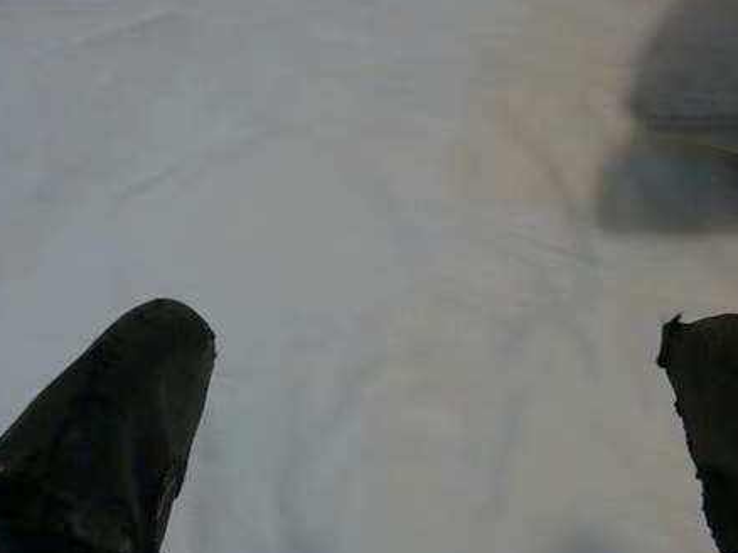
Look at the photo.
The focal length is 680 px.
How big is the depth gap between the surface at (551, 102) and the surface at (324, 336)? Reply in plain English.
The surface at (551, 102) sits deeper in the scene than the surface at (324, 336), by 0.06 m.
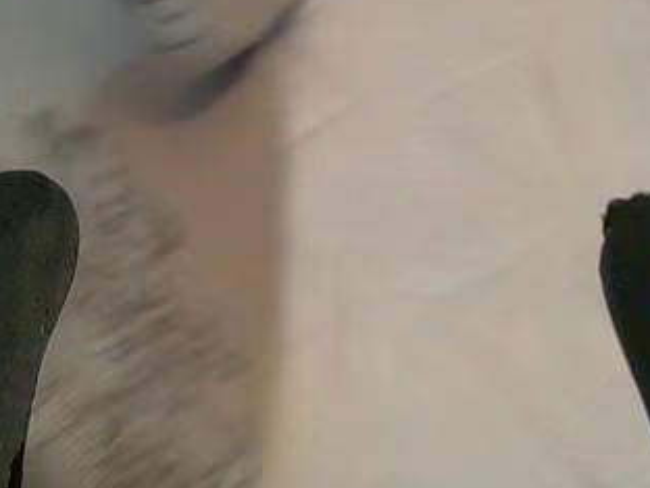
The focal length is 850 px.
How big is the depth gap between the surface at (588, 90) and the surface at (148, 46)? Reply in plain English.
The surface at (588, 90) sits deeper in the scene than the surface at (148, 46), by 0.15 m.
